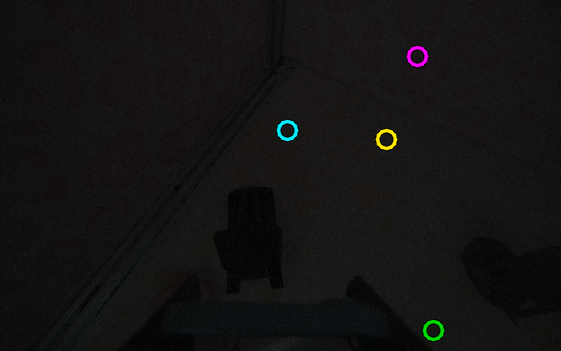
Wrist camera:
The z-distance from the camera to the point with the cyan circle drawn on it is 36.1 cm.
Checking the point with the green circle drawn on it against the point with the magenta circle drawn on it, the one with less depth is the point with the green circle drawn on it.
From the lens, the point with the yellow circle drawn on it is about 35.9 cm away.
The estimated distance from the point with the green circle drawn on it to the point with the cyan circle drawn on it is 33.2 cm.
